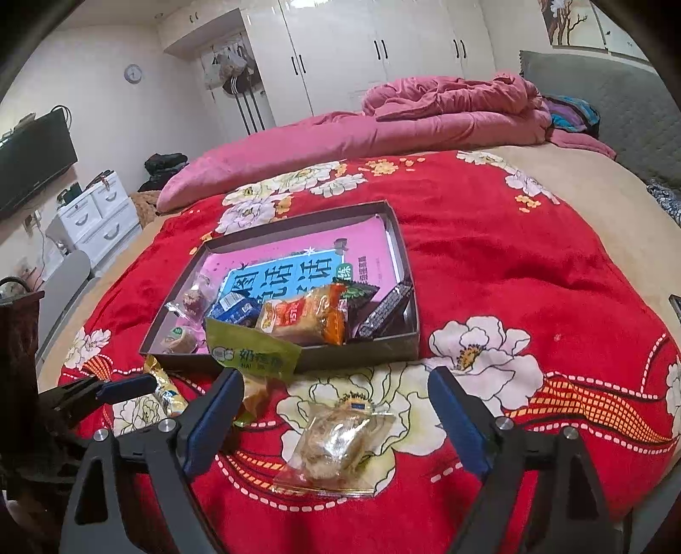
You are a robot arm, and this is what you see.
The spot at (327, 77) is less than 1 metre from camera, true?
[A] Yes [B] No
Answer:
B
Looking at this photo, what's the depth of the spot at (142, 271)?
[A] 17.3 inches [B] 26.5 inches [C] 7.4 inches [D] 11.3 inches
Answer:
A
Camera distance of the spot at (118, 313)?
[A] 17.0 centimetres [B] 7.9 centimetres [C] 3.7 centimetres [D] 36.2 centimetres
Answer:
D
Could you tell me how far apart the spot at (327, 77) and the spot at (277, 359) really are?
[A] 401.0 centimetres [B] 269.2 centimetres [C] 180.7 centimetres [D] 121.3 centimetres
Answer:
B
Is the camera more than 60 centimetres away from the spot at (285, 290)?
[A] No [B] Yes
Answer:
A
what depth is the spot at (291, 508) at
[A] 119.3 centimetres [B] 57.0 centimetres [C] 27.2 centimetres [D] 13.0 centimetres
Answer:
D
